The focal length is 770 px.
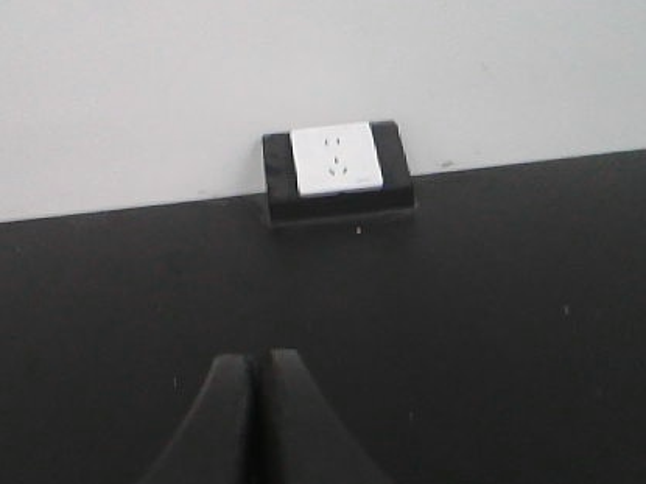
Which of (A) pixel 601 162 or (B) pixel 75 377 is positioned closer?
(B) pixel 75 377

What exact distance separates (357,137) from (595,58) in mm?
269

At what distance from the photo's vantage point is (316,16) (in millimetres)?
787

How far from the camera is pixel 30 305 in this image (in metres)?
0.661

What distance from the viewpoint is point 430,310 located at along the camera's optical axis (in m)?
0.611

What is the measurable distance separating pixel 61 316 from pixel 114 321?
5.2cm

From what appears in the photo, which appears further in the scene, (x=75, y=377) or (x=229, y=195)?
(x=229, y=195)

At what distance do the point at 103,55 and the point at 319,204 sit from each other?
276 millimetres

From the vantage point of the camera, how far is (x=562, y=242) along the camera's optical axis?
0.702 m

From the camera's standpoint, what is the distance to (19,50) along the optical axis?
764mm

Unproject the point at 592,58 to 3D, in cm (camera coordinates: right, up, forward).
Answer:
(28.6, 19.7, 84.3)

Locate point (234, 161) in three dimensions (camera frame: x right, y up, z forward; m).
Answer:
(-0.099, 0.091, 0.847)

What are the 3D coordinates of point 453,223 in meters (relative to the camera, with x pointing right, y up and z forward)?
(0.126, 0.019, 0.753)

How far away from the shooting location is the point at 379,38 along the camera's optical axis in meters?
0.806

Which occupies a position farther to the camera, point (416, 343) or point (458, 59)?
point (458, 59)

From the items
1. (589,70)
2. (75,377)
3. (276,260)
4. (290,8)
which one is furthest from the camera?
(589,70)

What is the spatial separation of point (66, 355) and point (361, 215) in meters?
0.331

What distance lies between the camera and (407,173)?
0.795m

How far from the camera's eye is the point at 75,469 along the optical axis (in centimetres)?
47.0

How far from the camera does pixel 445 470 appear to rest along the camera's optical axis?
45.2 centimetres

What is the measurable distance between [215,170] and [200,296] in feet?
0.763

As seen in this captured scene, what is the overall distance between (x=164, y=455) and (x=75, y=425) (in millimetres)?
462

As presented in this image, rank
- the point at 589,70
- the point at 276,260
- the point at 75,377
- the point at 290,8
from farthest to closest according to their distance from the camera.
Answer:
the point at 589,70 > the point at 290,8 > the point at 276,260 > the point at 75,377
